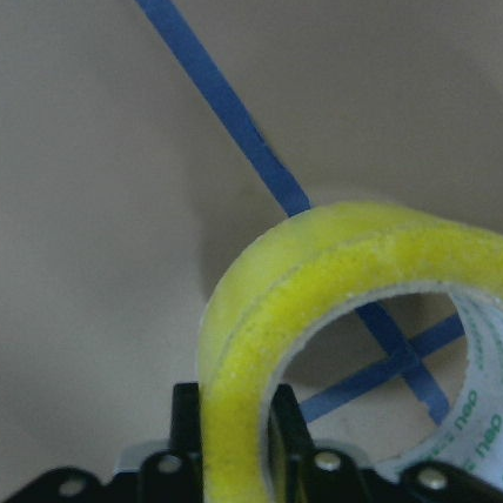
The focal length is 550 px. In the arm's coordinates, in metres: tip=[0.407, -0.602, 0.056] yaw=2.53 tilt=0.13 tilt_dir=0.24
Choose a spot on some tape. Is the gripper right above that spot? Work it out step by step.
Tape: at (342, 256)
Going straight down, the gripper lands at: (231, 417)
Error right in the picture ≈ 0.026 m
Error up in the picture ≈ 0.056 m
Picture right, in the arm's axes = (cos(yaw), sin(yaw)) = (cos(2.53), sin(2.53)) = (-0.819, 0.574)
Picture up, in the arm's axes = (-sin(yaw), cos(yaw)) = (-0.574, -0.819)
Move = error right × picture right + error up × picture up = 0.026 × (-0.819, 0.574) + 0.056 × (-0.574, -0.819) = (-0.053, -0.031) m
Goal = tip + move = (0.407, -0.602) + (-0.053, -0.031) = (0.354, -0.633) m
Length of the move = √((-0.053)² + (-0.031)²) = 0.061 m
Lined up (within 0.02 m)? 0.061 ≥ 0.02, so no
